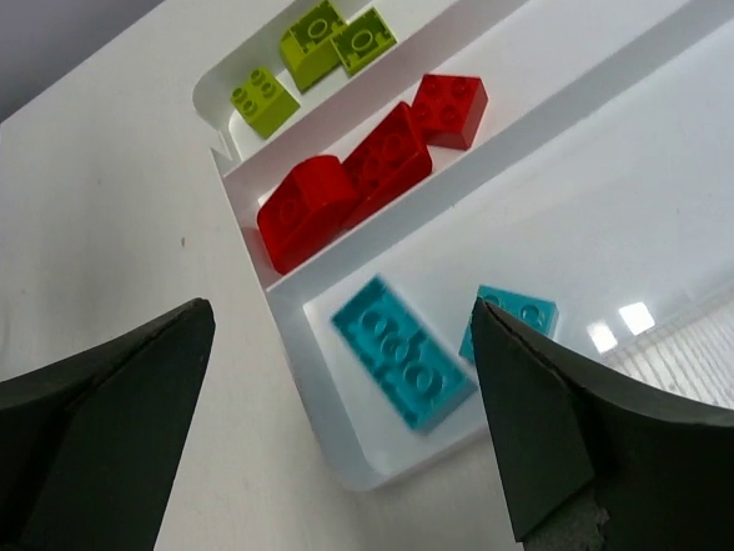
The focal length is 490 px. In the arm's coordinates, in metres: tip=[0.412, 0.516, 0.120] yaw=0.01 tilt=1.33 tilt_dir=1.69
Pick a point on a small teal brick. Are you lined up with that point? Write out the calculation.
Small teal brick: at (421, 381)
Going straight down, the gripper lands at: (413, 359)
Gap right in the picture ≈ 0.003 m
Gap up in the picture ≈ -0.009 m
Picture right, in the arm's axes = (cos(yaw), sin(yaw)) = (cos(0.01), sin(0.01)) = (1.000, 0.010)
Picture up, in the arm's axes = (-sin(yaw), cos(yaw)) = (-0.010, 1.000)
Move = gap right × picture right + gap up × picture up = 0.003 × (1.000, 0.010) + (-0.009) × (-0.010, 1.000) = (0.003, -0.009) m
New position = tip + move = (0.412, 0.516) + (0.003, -0.009) = (0.415, 0.507) m
Length of the move = √(0.003² + (-0.009)²) = 0.009 m
Lined up (within 0.02 m)? 0.009 < 0.02, so yes
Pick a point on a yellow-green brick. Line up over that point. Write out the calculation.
Yellow-green brick: at (264, 101)
Going straight down, the gripper lands at: (413, 359)
Gap right in the picture ≈ -0.087 m
Gap up in the picture ≈ 0.166 m
Picture right, in the arm's axes = (cos(yaw), sin(yaw)) = (cos(0.01), sin(0.01)) = (1.000, 0.010)
Picture up, in the arm's axes = (-sin(yaw), cos(yaw)) = (-0.010, 1.000)
Move = gap right × picture right + gap up × picture up = -0.087 × (1.000, 0.010) + 0.166 × (-0.010, 1.000) = (-0.089, 0.165) m
New position = tip + move = (0.412, 0.516) + (-0.089, 0.165) = (0.323, 0.681) m
Length of the move = √((-0.089)² + 0.165²) = 0.187 m
Lined up to begin with (within 0.02 m)? 0.187 ≥ 0.02, so no
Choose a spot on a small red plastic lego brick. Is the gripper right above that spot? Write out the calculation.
Small red plastic lego brick: at (450, 104)
Going straight down, the gripper lands at: (413, 359)
Gap right in the picture ≈ 0.026 m
Gap up in the picture ≈ 0.125 m
Picture right, in the arm's axes = (cos(yaw), sin(yaw)) = (cos(0.01), sin(0.01)) = (1.000, 0.010)
Picture up, in the arm's axes = (-sin(yaw), cos(yaw)) = (-0.010, 1.000)
Move = gap right × picture right + gap up × picture up = 0.026 × (1.000, 0.010) + 0.125 × (-0.010, 1.000) = (0.025, 0.125) m
New position = tip + move = (0.412, 0.516) + (0.025, 0.125) = (0.437, 0.641) m
Length of the move = √(0.025² + 0.125²) = 0.127 m
Lined up (within 0.02 m)? 0.127 ≥ 0.02, so no
